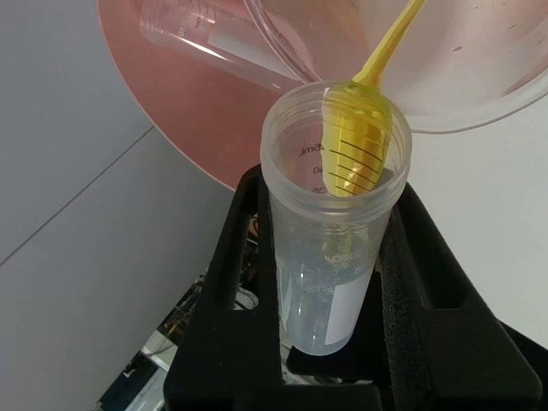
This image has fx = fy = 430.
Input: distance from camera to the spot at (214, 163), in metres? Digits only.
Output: 0.277
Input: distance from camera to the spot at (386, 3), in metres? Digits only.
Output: 0.206
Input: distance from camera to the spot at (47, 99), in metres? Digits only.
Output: 0.302
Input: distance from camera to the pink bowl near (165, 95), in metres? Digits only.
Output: 0.266
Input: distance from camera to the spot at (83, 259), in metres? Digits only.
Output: 0.449
